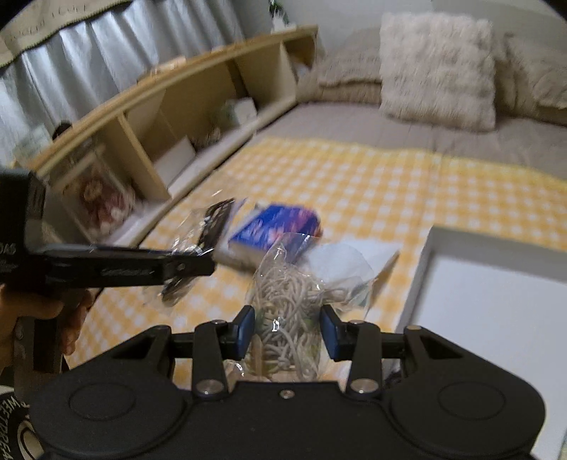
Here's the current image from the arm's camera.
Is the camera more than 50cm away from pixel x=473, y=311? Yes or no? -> no
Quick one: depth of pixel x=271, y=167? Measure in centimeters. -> 60.4cm
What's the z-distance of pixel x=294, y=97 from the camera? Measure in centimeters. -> 91.9cm
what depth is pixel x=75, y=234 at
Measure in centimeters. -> 48.9cm
